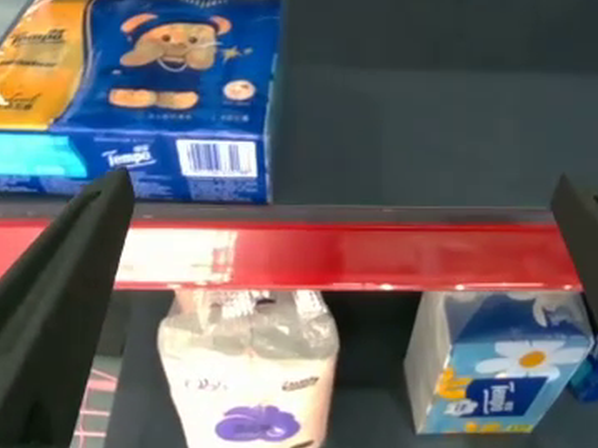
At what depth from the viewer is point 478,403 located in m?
0.61

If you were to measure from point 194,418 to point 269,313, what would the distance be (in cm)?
15.9

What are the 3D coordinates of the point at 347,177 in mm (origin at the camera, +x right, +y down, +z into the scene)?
(30, -29, 333)

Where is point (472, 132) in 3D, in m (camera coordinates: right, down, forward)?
(0.118, -0.062, 0.363)

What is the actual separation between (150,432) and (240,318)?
0.26 metres

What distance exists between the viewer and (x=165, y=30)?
33.3 cm

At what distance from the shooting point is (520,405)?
61.6 cm

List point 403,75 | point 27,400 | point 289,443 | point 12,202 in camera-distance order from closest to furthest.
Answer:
1. point 27,400
2. point 12,202
3. point 403,75
4. point 289,443

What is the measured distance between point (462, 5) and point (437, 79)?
0.11 meters

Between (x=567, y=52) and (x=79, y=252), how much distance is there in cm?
43.4

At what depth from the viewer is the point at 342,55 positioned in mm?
415

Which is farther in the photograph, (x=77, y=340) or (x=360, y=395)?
(x=360, y=395)

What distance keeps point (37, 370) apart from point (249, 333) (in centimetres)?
44.7

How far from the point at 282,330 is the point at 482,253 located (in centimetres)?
26.1

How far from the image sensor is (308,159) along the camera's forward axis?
1.124 ft

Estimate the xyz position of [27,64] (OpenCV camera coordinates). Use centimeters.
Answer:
(-15.6, -9.2, 30.8)

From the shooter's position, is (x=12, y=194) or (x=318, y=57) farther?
(x=318, y=57)

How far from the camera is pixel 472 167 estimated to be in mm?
342

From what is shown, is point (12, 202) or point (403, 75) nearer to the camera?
point (12, 202)

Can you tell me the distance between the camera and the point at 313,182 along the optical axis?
33.0 cm

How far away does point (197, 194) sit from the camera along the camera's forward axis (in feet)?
1.00

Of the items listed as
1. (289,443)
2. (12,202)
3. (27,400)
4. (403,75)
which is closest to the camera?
(27,400)

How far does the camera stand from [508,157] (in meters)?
0.35
